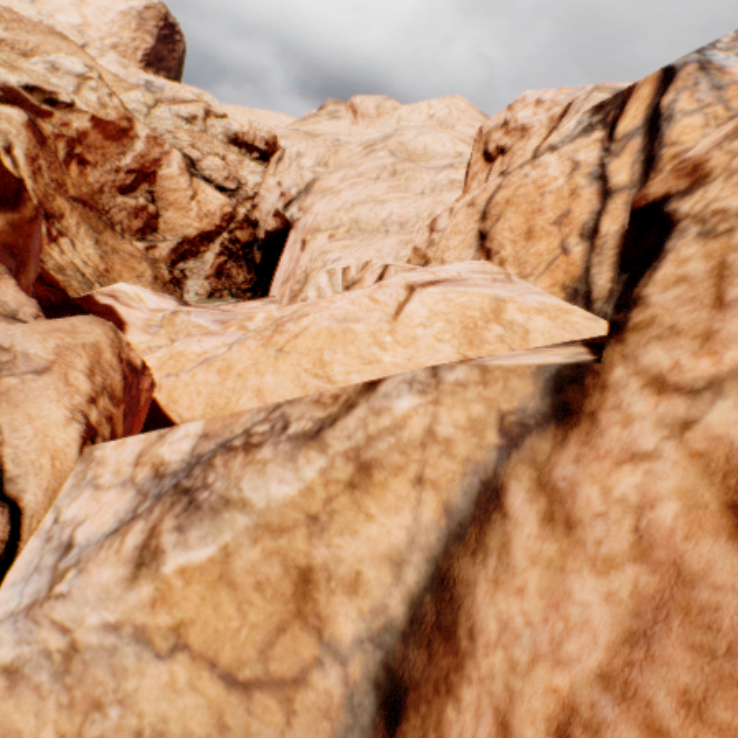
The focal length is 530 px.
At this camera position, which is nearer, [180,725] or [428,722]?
[428,722]

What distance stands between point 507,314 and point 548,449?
7.07 metres

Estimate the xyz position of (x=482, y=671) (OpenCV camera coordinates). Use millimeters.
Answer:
(772, 1965, 3665)

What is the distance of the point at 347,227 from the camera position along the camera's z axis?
65.1ft

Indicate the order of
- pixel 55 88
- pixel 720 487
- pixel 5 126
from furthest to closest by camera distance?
pixel 55 88
pixel 5 126
pixel 720 487

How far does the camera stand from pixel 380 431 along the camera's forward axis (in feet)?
16.9

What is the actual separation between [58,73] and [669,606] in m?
27.9

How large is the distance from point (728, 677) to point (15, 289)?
10570 mm

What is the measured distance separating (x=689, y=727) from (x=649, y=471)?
1.30m

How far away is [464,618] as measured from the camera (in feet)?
13.8

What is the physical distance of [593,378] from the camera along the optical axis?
418 cm

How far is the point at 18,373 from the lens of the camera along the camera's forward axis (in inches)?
317

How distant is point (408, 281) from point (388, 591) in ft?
29.5

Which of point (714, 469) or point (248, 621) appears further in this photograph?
point (248, 621)

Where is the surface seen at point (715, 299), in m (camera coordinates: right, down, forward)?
(2.43, -0.48, 3.42)

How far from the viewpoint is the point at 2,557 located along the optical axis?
6.49m

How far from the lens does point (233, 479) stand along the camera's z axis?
556cm

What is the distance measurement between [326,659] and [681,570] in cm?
321

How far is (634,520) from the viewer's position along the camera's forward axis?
3.09m

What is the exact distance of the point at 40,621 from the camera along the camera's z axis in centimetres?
570

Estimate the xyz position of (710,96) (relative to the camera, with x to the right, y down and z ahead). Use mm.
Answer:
(6835, -5438, 9340)

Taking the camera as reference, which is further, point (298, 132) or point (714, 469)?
point (298, 132)

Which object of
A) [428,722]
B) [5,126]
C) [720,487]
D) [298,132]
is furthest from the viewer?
[298,132]
